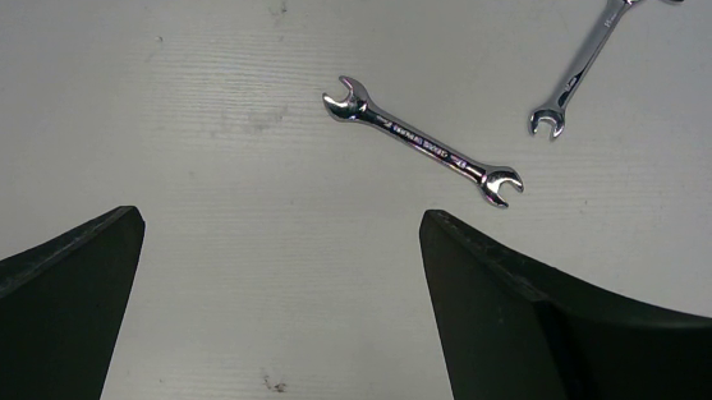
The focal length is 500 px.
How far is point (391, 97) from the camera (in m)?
0.366
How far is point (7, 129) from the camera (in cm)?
37.4
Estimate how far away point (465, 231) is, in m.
0.120
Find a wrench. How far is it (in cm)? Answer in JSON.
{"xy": [358, 109], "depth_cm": 36.4}
